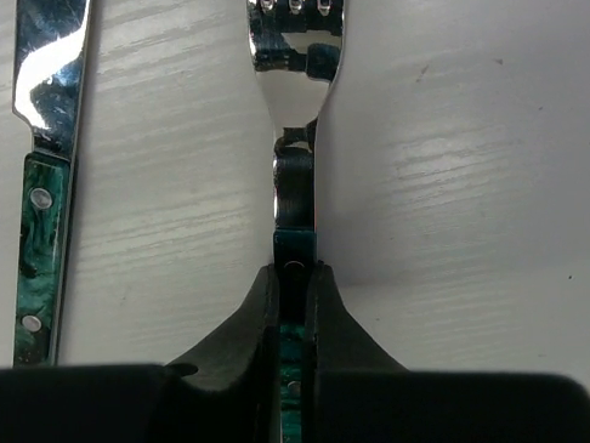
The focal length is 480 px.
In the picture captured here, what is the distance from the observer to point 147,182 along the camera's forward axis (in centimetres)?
14.3

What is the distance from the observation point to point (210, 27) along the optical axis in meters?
0.12

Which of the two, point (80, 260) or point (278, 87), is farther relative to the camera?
point (80, 260)

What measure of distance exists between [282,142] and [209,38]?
1.29 inches

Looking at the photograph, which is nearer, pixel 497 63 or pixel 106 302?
pixel 497 63

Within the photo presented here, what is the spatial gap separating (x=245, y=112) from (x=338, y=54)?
0.03m

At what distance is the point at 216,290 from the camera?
159 mm

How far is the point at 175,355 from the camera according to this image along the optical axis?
0.17 m

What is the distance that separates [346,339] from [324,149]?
0.06 m

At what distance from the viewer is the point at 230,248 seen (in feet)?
0.50

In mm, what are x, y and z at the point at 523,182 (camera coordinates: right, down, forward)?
(67, -11, 137)

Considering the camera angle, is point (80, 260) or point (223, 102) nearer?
point (223, 102)

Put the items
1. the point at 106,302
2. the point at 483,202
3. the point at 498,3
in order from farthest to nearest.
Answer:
the point at 106,302, the point at 483,202, the point at 498,3

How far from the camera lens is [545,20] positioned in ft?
0.39

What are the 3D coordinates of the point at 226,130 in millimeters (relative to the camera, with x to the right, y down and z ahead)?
(-19, -26, 135)

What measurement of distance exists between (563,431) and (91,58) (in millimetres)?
134

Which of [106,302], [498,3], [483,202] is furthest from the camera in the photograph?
[106,302]

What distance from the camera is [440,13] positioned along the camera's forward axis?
11.9 cm

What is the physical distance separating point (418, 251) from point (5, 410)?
0.424 feet

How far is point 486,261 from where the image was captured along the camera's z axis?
0.489ft

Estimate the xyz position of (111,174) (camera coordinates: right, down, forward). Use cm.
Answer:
(-5.4, -1.4, 14.3)

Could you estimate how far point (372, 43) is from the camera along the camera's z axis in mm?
123

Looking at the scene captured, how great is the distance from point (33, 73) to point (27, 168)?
0.03 meters
